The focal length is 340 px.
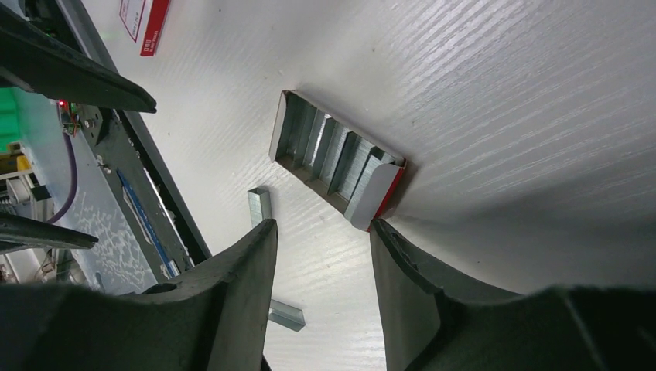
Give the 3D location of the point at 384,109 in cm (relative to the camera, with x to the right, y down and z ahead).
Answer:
(2.5, -3.3, 14.1)

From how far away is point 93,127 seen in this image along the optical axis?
0.359 metres

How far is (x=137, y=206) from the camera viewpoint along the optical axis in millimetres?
363

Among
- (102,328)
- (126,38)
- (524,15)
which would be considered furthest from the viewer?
(126,38)

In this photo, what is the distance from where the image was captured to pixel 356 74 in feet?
0.473

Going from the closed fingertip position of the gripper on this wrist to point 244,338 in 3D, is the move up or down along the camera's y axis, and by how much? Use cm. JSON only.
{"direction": "down", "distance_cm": 2.4}

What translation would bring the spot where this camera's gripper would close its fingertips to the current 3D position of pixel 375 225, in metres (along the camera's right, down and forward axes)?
(0.022, -0.001, -0.013)

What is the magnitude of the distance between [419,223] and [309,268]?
0.287 ft

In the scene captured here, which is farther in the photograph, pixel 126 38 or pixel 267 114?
pixel 126 38

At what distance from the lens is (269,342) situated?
27.5 cm

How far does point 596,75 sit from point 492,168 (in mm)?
40

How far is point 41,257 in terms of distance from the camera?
836 millimetres

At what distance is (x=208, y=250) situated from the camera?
29.7 cm

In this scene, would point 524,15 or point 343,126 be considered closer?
point 524,15

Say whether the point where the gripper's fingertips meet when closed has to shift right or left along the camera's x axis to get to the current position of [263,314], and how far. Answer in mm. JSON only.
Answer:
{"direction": "left", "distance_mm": 20}

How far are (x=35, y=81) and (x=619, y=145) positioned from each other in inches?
8.61

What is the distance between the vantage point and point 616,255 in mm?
104

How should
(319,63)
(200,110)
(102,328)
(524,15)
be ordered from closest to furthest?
(102,328) → (524,15) → (319,63) → (200,110)

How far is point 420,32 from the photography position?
0.122m

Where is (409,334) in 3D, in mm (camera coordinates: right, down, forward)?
(20, 36, 80)

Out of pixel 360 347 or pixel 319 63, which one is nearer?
pixel 319 63

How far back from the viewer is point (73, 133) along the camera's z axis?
0.398 meters

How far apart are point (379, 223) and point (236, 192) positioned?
0.438 feet

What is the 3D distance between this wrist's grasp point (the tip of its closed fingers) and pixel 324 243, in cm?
4.5

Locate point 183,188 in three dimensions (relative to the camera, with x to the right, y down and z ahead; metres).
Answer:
(-0.123, 0.002, 0.287)

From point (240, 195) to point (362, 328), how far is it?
0.386ft

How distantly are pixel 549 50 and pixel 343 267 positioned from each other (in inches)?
5.35
